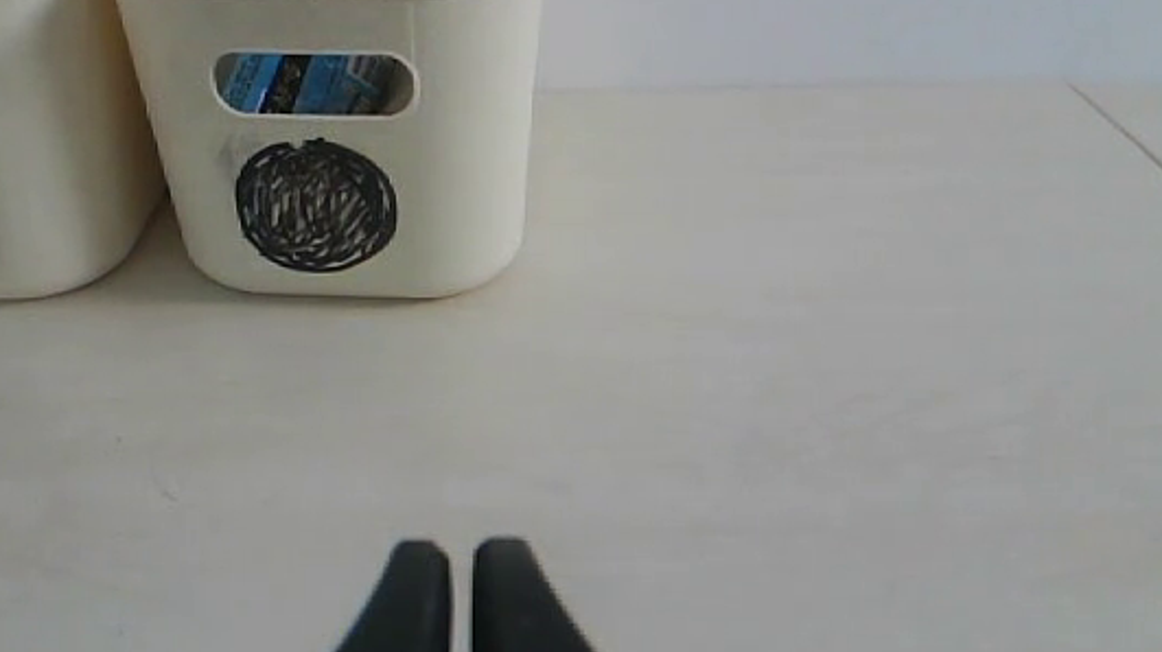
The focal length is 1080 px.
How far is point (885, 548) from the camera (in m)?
0.357
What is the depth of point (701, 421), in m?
0.412
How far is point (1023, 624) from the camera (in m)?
0.332
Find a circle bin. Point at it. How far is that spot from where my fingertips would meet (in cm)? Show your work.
Where the fingertips would meet: pixel (470, 614), depth ≈ 12.0 cm
Circle bin: pixel (423, 213), depth ≈ 44.7 cm
Forward = object depth - fingertip depth = 44.7 - 12.0 = 32.7 cm
Right of the fingertips ≈ -2.1 cm
Down from the fingertips ≈ -7.9 cm
Distance = sqrt(forward^2 + right^2 + down^2) = sqrt(32.7^2 + (-2.1)^2 + (-7.9)^2) = 33.7 cm
